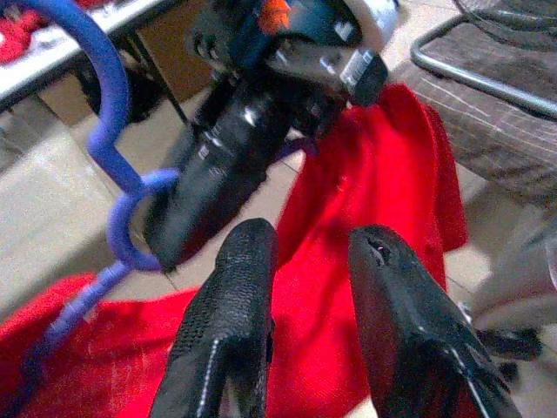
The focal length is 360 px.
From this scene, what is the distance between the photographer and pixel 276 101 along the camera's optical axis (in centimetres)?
13.9

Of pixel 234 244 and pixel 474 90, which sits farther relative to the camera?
pixel 474 90

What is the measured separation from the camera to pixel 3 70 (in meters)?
0.565

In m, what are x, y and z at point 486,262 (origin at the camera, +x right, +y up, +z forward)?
(0.527, -0.134, 0.883)

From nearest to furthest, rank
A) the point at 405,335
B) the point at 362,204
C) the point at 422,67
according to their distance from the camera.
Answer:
the point at 405,335, the point at 362,204, the point at 422,67

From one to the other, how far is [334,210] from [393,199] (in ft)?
0.104

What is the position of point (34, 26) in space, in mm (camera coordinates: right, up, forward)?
(-395, 297, 564)

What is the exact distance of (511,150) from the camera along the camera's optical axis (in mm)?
602

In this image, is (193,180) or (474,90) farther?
(474,90)

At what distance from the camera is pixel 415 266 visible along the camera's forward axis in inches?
2.86

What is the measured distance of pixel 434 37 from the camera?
80.6 cm

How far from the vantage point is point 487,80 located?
0.642 metres

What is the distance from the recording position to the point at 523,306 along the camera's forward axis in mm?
417

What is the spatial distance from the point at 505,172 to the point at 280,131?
64.1cm

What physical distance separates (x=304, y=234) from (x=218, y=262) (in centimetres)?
13.1

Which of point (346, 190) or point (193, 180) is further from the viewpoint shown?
point (346, 190)

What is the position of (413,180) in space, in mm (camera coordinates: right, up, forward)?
(63, 14, 163)

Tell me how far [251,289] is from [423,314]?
1.23 inches

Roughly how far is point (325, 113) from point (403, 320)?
10.4 centimetres

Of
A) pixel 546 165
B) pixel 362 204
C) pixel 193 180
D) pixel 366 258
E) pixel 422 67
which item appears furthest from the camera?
pixel 422 67

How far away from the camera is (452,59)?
76.2 cm

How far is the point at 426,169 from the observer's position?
15.9cm
